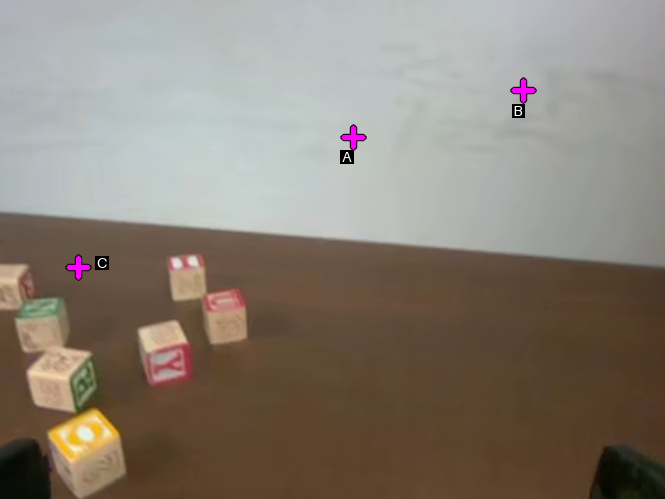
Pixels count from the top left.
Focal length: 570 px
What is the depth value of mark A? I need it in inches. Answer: Looking through the camera, mark A is about 23.5 in away.
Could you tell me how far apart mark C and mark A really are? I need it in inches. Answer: The direct distance between mark C and mark A works out to 12.2 in.
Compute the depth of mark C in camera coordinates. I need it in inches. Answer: The z-distance from the camera to mark C is 22.0 in.
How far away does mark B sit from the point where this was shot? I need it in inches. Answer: Seen from the camera, mark B lies at a depth of 22.0 in.
